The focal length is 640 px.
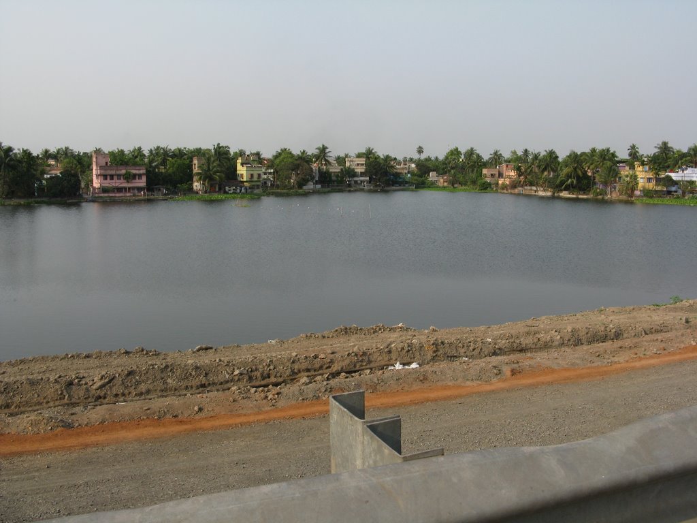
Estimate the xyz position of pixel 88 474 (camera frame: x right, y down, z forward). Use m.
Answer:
(-2.88, 2.36, 7.11)

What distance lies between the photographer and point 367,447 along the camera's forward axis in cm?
413

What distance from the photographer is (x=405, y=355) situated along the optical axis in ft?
40.7

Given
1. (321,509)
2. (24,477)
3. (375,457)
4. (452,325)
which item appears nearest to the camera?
(321,509)

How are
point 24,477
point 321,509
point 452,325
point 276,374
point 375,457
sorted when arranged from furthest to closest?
point 452,325 > point 276,374 > point 24,477 > point 375,457 > point 321,509

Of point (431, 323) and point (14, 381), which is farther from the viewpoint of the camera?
point (431, 323)

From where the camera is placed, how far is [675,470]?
3.11 metres

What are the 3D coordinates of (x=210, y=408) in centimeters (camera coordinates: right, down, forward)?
(-202, 215, 941)

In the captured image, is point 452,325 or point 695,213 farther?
point 695,213

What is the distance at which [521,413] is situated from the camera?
9.09m

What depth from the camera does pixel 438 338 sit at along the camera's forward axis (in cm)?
1349

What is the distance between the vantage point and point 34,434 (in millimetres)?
8414

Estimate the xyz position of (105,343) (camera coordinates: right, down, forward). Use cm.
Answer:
(-661, 223, 1745)

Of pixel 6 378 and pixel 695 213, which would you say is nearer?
pixel 6 378

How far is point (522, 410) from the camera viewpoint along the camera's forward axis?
9258mm

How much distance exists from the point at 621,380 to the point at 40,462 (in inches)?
348

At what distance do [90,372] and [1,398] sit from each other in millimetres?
1659

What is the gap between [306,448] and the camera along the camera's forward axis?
781 centimetres

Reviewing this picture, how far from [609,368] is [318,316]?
1061cm

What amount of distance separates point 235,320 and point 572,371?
11316 millimetres

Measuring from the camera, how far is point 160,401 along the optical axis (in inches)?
380

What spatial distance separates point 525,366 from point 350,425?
7.88m

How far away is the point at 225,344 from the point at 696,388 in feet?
36.2
